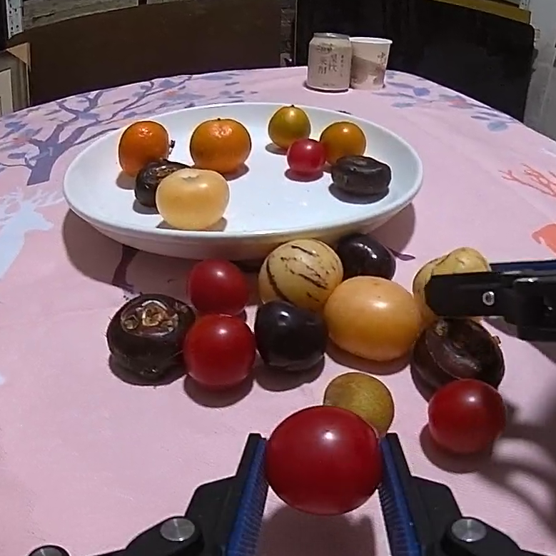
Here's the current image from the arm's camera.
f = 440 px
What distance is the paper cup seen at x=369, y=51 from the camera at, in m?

Approx. 0.565 m.

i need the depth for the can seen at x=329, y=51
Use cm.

Approx. 54.1 cm.

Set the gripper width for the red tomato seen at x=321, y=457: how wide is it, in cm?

Approx. 3.0 cm.

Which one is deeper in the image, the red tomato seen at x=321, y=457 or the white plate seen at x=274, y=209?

The white plate.

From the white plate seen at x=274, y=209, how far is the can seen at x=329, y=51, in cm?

Approx. 42.5 cm.

